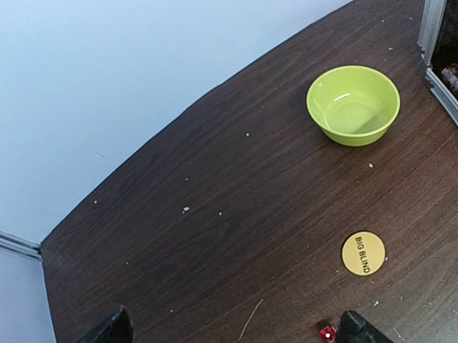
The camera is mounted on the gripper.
**Gripper fingertips — closer to the lime-green bowl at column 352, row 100 or the tiny red die?**
The tiny red die.

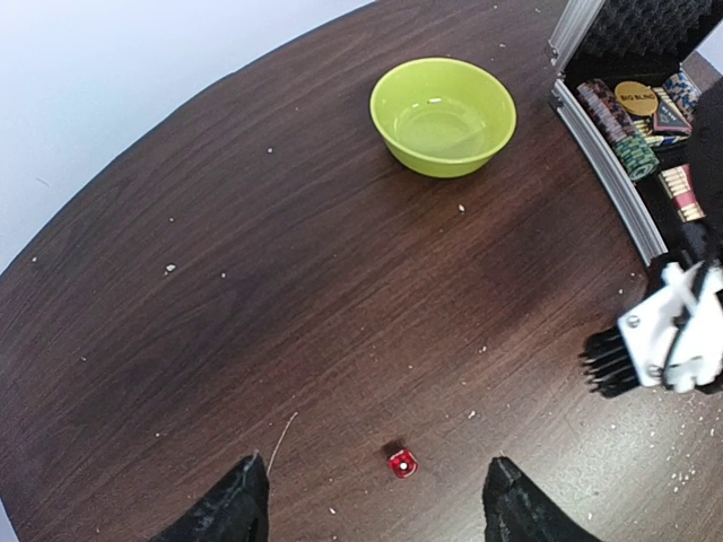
**Gripper fingertips — closer to the tiny red die or the lime-green bowl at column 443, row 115?**
The tiny red die.

